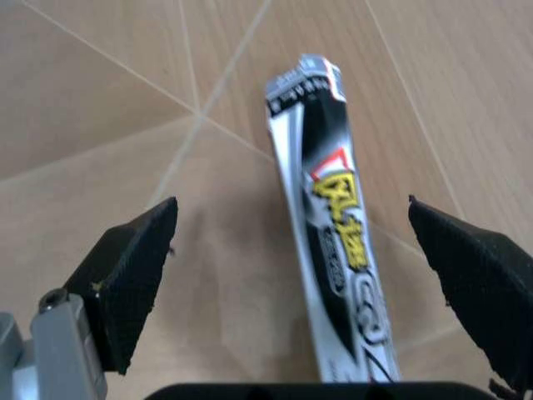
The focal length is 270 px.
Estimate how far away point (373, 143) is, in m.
0.18
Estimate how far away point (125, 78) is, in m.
0.20
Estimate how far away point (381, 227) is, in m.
0.16
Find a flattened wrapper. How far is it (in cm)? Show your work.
Pixel: (333, 226)
Opposite edges: (293, 229), (365, 214)
Size in the image = √((365 - 293)² + (229 - 214)²) = 74 px
Real size ≈ 3.6 cm
Depth = focal length · real size / size in the image = 270 · 3.6 / 74 = 13.1 cm
